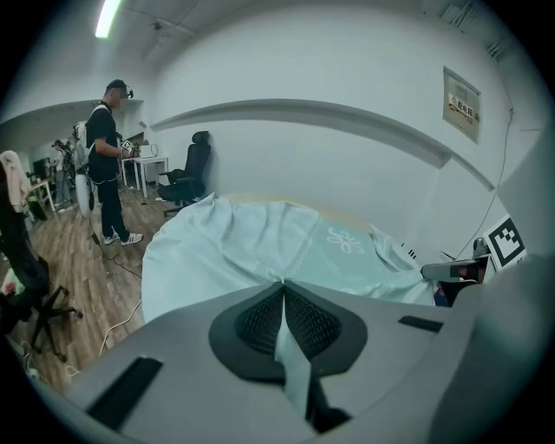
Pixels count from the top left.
The spot at (171, 134) lies at roughly 1.8 m from the camera.
The z-distance from the camera to the spot at (231, 186) is 1.6 m.
The spot at (339, 178) has a depth from the camera of 1.1 m.
The Euclidean distance from the spot at (225, 211) to the spot at (192, 181) measures 1.3 m.
The Euclidean distance from the spot at (171, 134) to the spot at (218, 170) measures 1.6 m.
From where the picture was taken, the spot at (280, 119) is about 1.1 m away.
